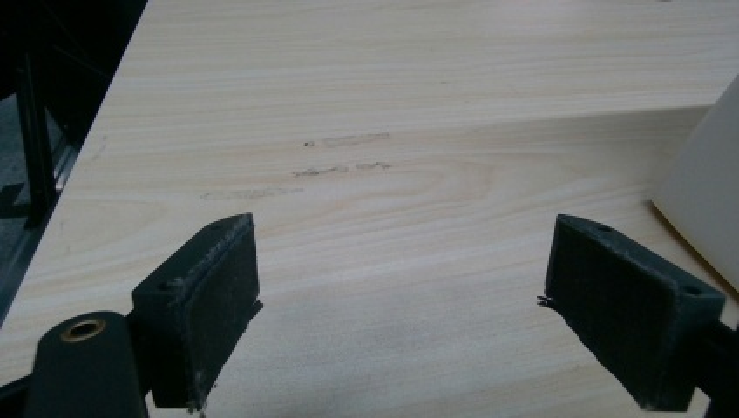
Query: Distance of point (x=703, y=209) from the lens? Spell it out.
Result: Seventeen centimetres.
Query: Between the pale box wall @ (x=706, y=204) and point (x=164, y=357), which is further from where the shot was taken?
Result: The pale box wall @ (x=706, y=204).
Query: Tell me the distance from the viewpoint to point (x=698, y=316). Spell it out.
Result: Six centimetres.
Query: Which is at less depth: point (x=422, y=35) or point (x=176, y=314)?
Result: Point (x=176, y=314).
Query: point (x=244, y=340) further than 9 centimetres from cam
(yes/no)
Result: Yes.
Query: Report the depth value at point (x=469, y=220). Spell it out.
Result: Nineteen centimetres.
